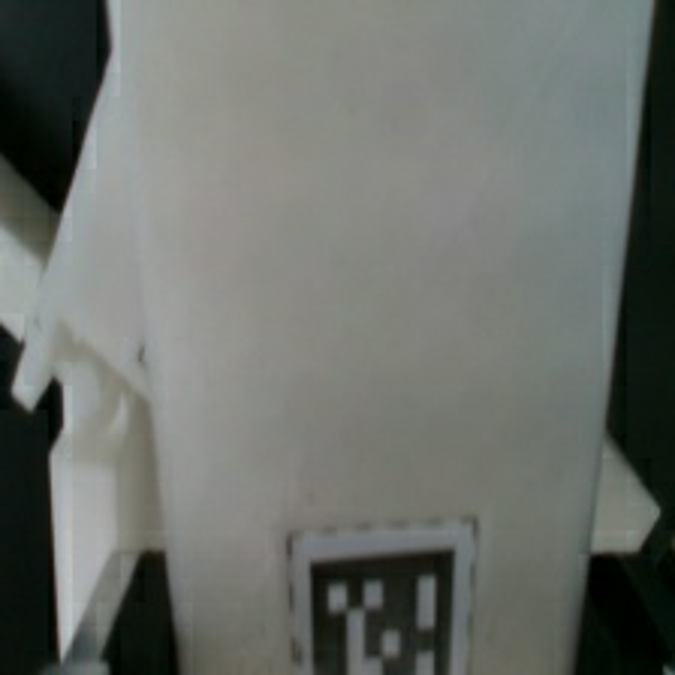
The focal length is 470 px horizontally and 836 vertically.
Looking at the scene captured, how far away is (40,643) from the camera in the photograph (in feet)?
0.841

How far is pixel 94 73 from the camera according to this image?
0.201 metres

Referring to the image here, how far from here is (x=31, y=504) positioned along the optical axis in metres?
0.239

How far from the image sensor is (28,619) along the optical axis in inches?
9.94

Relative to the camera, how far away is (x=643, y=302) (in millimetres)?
246

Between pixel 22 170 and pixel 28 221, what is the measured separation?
0.80 inches

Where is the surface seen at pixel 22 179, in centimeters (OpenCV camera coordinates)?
(-13.9, -3.7, 20.7)

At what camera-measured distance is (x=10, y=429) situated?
0.230m

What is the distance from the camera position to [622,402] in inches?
10.13

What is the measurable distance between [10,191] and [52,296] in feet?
0.460

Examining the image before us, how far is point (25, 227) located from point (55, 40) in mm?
45

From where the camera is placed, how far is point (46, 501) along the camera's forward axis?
239mm

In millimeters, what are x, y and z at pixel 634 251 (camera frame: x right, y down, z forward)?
(146, -23, 240)

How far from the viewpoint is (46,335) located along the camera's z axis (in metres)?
0.090

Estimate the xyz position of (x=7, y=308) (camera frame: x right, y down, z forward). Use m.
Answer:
(-0.133, -0.005, 0.189)
